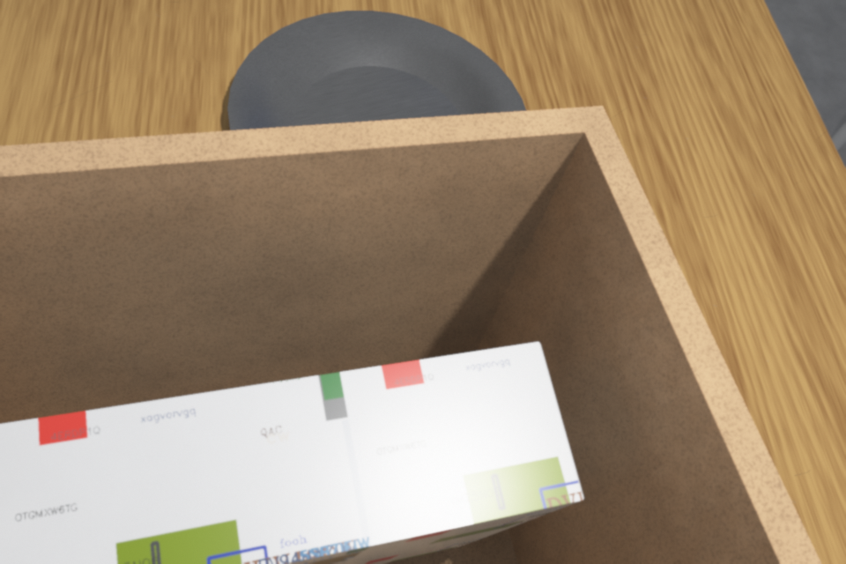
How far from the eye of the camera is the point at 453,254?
0.352 meters

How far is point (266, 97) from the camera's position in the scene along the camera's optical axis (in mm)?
561

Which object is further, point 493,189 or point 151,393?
point 151,393

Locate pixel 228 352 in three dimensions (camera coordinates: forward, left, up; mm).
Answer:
(378, 93, -33)

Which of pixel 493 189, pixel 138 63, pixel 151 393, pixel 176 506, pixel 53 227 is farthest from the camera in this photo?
pixel 138 63

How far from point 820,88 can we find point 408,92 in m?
1.637

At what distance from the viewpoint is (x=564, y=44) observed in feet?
2.182

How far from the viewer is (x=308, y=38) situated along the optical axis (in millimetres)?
596

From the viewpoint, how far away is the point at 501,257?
36.5 cm

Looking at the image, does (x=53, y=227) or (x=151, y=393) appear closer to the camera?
(x=53, y=227)

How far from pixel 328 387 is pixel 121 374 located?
0.149m

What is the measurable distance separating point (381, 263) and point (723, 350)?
29.0 centimetres

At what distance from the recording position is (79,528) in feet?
0.779

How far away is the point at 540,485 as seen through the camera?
0.892 feet

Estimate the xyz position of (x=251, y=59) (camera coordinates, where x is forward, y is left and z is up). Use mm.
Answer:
(569, 123, 160)

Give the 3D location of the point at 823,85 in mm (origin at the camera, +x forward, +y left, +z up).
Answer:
(1896, -958, 471)

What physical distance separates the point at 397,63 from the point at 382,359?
0.277m

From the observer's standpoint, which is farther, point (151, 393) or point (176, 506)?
point (151, 393)

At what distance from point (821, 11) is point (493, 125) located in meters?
2.132

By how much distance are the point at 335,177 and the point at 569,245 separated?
101 mm

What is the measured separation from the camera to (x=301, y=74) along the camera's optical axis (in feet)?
1.915

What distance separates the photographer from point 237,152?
26.5 centimetres

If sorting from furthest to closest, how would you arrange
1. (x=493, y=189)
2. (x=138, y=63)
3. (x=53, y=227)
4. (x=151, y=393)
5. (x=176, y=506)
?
(x=138, y=63)
(x=151, y=393)
(x=493, y=189)
(x=53, y=227)
(x=176, y=506)
